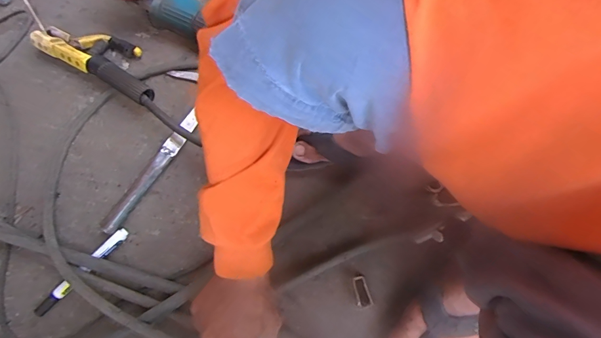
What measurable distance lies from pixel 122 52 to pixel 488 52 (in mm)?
622

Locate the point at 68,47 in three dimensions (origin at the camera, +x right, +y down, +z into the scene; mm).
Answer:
(-362, -190, 595)

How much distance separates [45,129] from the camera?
1.897ft

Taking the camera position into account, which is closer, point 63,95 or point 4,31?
point 63,95

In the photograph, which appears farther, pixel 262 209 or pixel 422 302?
pixel 422 302

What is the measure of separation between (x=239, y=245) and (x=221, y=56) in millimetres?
217

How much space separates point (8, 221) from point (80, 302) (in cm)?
16.6

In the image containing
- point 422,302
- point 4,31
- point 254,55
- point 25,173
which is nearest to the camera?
point 254,55

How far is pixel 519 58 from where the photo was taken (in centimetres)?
14.6

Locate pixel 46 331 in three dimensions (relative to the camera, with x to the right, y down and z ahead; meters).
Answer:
(-0.322, 0.207, 0.483)

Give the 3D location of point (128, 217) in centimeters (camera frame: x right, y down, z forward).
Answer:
(-23.9, 6.7, 53.1)

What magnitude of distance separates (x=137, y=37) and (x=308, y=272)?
477mm

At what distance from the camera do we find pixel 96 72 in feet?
1.901

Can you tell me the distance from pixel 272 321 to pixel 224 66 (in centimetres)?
31.6

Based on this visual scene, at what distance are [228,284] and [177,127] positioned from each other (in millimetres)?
264

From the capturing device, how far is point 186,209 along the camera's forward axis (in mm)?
543

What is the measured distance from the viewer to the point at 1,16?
735 millimetres

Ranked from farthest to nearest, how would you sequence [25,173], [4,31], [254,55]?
[4,31], [25,173], [254,55]

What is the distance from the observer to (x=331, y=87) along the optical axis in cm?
18.8

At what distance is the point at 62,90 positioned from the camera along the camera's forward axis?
23.95 inches

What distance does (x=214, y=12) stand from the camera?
289mm

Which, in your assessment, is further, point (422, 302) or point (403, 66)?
point (422, 302)

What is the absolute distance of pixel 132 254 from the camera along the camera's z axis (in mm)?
520
